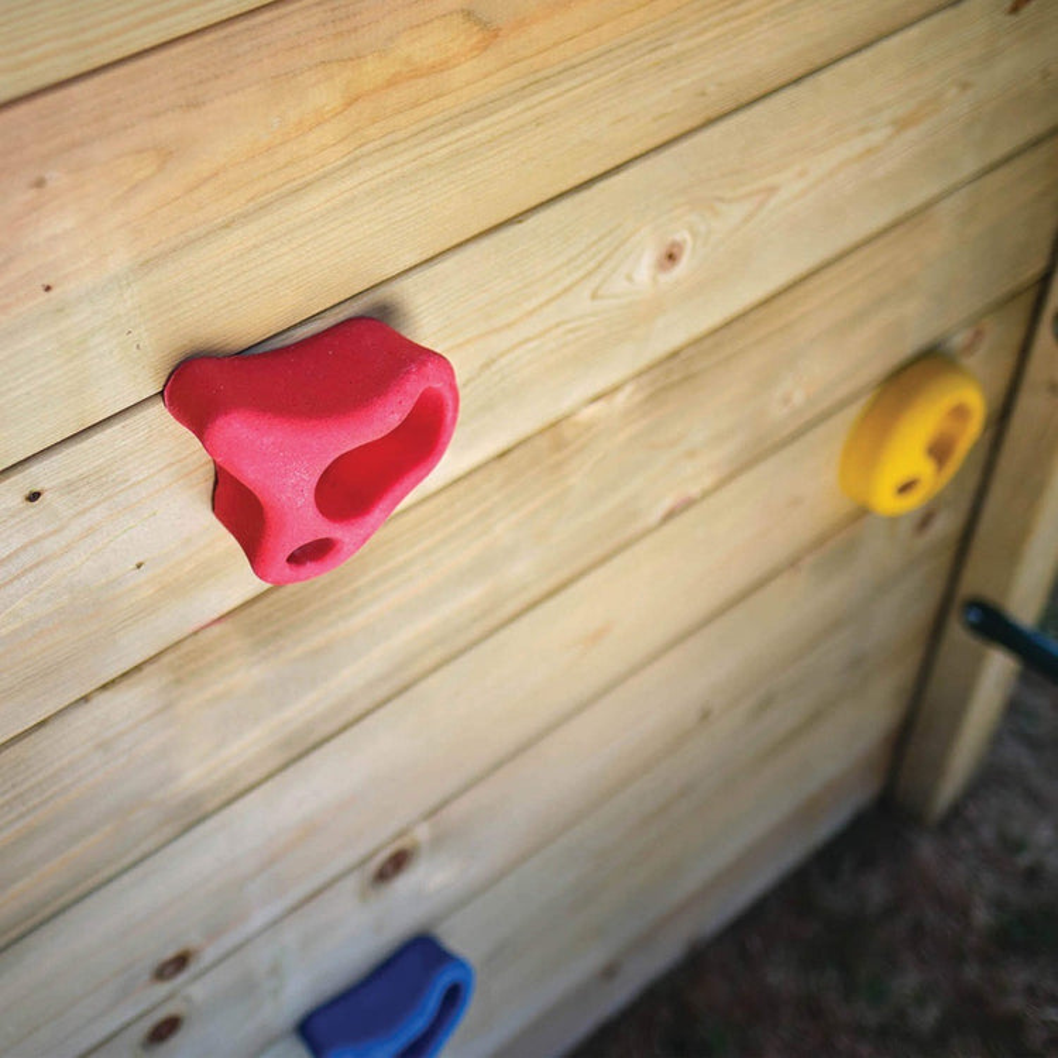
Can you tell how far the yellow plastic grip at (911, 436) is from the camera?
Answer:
About 108.2 cm.
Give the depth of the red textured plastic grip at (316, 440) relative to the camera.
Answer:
It's roughly 72.8 cm from the lens.
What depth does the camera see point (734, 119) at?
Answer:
About 85.9 cm from the camera.
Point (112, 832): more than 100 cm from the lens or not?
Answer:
no
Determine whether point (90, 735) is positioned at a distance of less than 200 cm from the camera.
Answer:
yes
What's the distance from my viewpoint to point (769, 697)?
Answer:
Approximately 128.6 cm.
